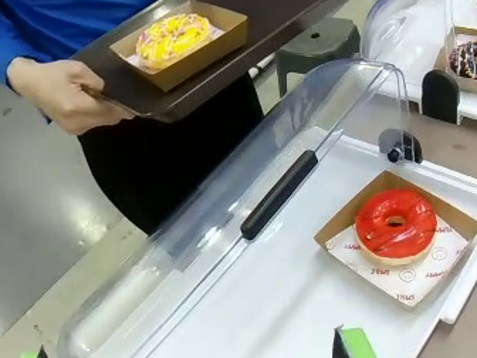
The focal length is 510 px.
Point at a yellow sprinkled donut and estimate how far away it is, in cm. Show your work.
Position in the image: (178, 34)
Edge pixels: (139, 55), (206, 20)
Apparent span = √((206 - 139)² + (55 - 20)²) = 76 px
True span ≈ 9.1 cm
Distance from the camera = focal length · true span / apparent span = 510 · 9.1 / 76 = 61.1 cm
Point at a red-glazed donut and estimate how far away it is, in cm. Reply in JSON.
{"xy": [398, 222], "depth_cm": 52.1}
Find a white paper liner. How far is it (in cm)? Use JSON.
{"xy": [405, 283], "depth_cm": 49.7}
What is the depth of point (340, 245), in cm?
55.6
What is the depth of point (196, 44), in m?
0.560
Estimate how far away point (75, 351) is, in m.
0.399
